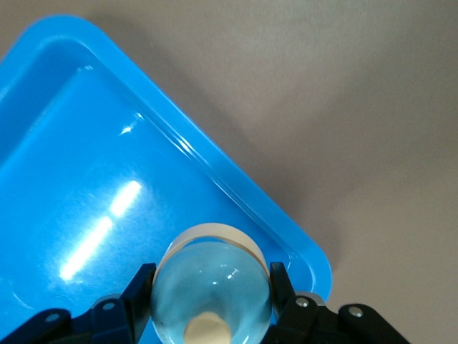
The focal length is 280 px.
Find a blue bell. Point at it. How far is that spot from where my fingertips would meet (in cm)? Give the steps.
Where the fingertips would meet: pixel (212, 274), depth ~ 16.4 cm
Blue bell: pixel (215, 276), depth ~ 11.8 cm
Forward = object depth - fingertip depth = 11.8 - 16.4 = -4.6 cm
Right of the fingertips ~ 0.4 cm
Down from the fingertips ~ -1.6 cm
Straight-line distance = sqrt(forward**2 + right**2 + down**2) = sqrt((-4.6)**2 + 0.4**2 + (-1.6)**2) = 4.9 cm
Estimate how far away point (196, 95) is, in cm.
20.0
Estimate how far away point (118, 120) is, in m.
0.202
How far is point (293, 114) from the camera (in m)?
0.199
